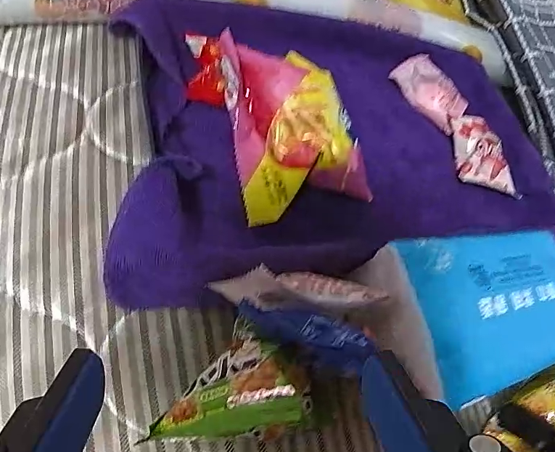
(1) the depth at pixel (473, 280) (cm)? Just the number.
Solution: 21.0
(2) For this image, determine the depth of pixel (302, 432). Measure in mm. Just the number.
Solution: 203
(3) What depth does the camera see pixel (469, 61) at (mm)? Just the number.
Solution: 396
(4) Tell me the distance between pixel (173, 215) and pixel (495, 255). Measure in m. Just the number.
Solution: 0.173
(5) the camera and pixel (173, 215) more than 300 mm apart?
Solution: No.
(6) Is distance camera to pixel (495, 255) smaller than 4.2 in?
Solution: No.
